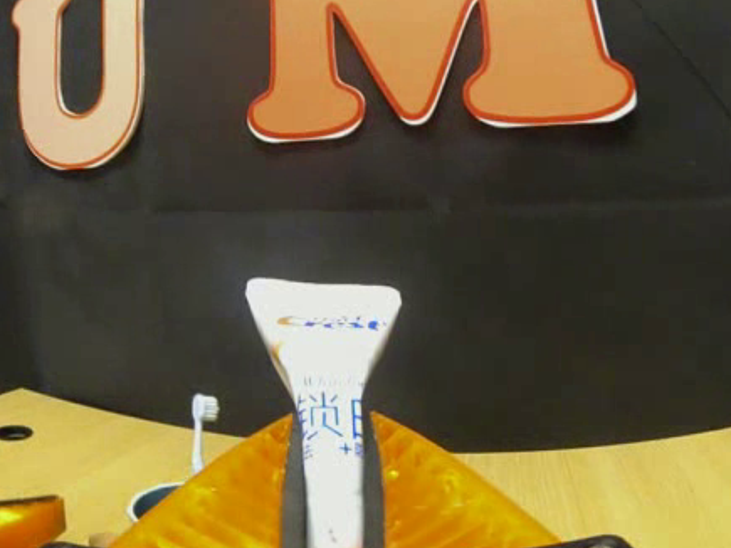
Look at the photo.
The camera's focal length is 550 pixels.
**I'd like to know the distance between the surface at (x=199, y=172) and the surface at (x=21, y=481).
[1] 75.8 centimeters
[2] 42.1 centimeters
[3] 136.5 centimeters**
[2]

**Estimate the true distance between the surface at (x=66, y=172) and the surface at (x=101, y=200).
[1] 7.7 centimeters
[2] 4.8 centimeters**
[1]

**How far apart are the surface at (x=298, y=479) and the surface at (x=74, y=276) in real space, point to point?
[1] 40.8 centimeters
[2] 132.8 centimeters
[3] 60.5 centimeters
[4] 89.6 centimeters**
[3]

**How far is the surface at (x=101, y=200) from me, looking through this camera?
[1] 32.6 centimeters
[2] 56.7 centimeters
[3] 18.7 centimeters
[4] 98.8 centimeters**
[2]

